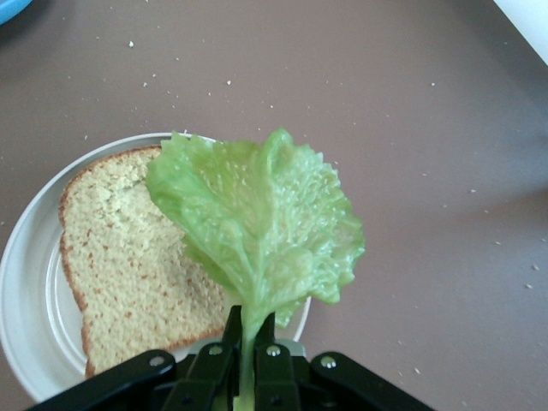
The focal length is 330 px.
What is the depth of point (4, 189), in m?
0.242
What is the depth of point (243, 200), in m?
0.154
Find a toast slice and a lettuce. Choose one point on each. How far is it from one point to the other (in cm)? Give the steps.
Toast slice: at (143, 297), depth ~ 21.3 cm
Lettuce: at (269, 223), depth ~ 14.8 cm
Difference in the image plane ~ 9.7 cm
Depth difference = 21.3 - 14.8 = 6.5 cm
Straight-line distance = sqrt(difference in the image plane**2 + depth difference**2) = sqrt(9.7**2 + 6.5**2) = 11.7 cm
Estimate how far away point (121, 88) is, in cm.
28.0
